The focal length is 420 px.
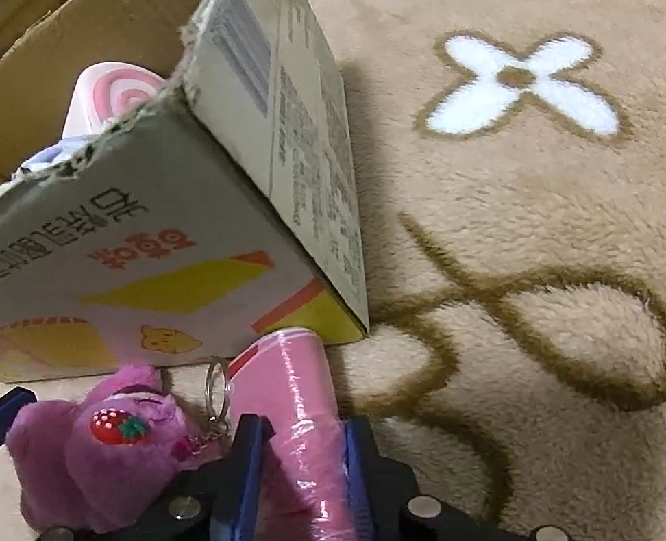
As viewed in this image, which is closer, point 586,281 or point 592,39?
point 586,281

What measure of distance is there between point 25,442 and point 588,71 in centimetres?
28.7

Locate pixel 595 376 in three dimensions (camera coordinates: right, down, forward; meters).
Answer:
(0.082, 0.030, 0.109)

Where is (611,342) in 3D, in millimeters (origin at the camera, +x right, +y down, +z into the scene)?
(88, 20, 111)

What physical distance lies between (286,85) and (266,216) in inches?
1.62

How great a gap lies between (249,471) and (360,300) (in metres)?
0.065

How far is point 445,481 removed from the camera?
0.368ft

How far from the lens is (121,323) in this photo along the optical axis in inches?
4.56

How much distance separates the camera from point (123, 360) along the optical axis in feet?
0.493

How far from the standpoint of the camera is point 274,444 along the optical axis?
0.356 feet

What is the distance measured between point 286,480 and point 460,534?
0.170 feet

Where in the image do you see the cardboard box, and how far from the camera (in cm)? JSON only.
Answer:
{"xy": [141, 270], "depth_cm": 8.8}

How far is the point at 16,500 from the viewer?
0.163m

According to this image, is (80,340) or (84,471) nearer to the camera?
(84,471)

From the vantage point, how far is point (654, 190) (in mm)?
122

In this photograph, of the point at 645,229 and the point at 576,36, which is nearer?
the point at 645,229

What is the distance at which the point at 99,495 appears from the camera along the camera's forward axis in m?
0.105

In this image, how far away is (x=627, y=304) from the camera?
0.113 m

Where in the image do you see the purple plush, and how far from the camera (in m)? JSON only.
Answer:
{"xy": [100, 455], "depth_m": 0.105}
